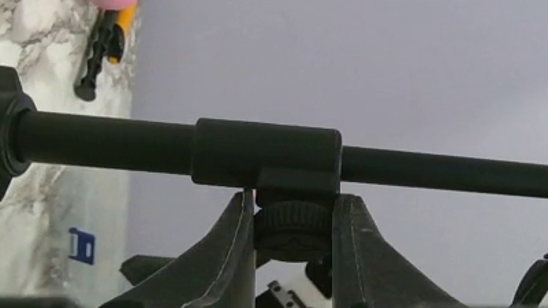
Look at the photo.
* **tool tip to the mic stand @ (268, 158):** 1.7 cm
